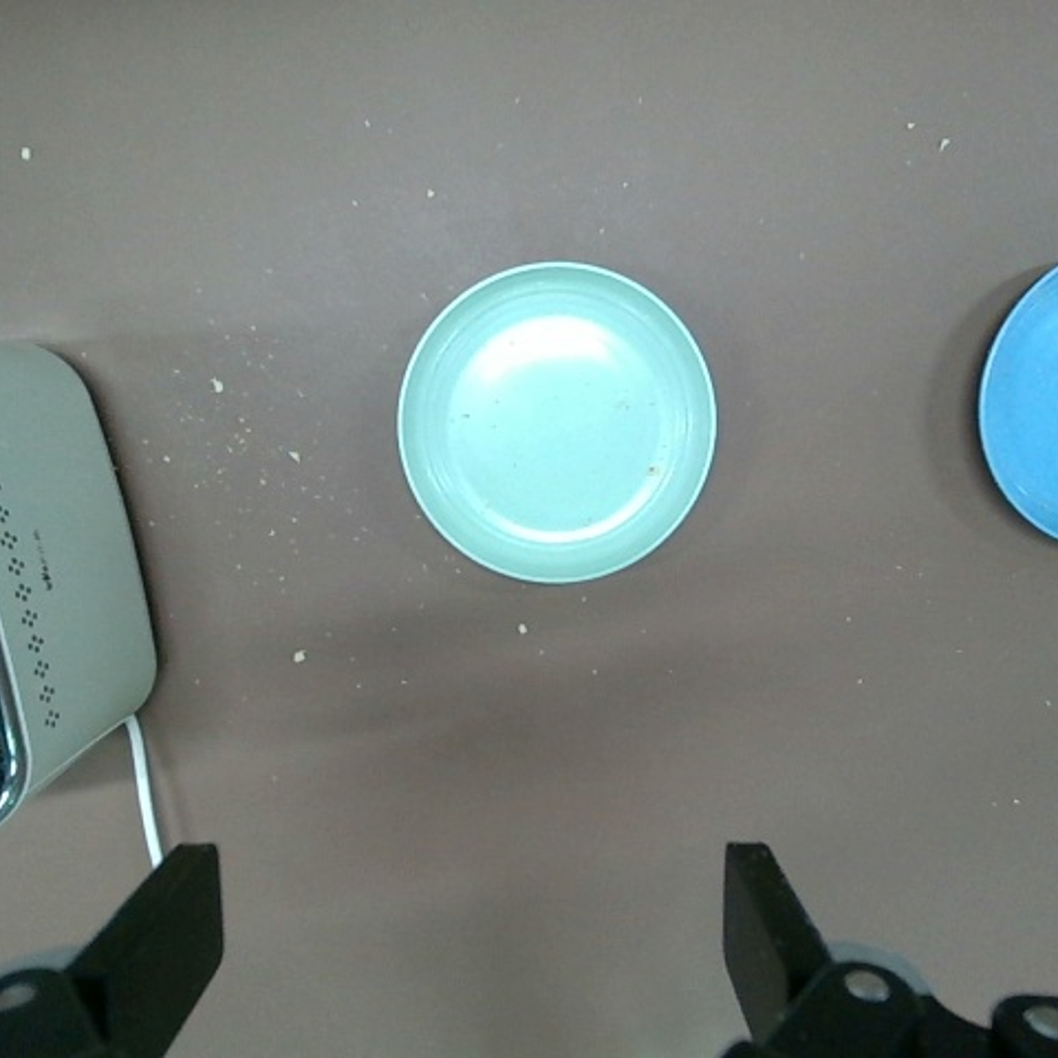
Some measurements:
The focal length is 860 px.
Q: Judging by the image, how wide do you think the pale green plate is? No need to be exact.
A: around 20 centimetres
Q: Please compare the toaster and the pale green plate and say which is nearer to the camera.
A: the toaster
